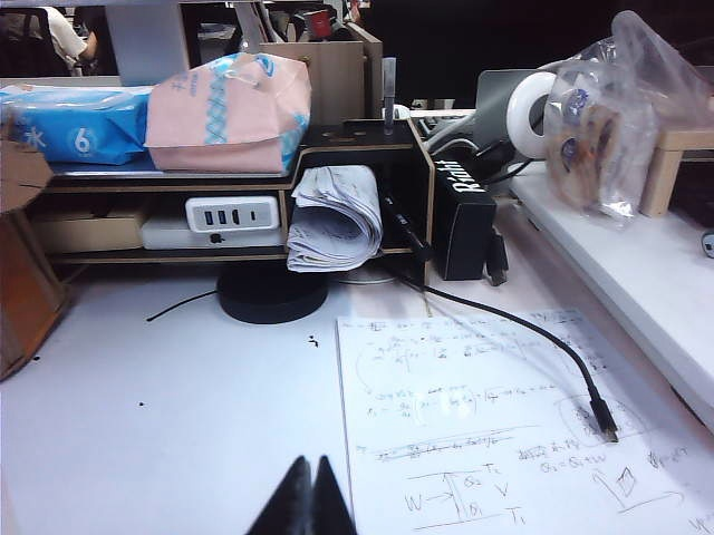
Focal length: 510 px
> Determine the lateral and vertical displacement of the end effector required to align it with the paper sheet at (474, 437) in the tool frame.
Right 3 in, down 7 in
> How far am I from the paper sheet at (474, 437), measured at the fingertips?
About 10 in
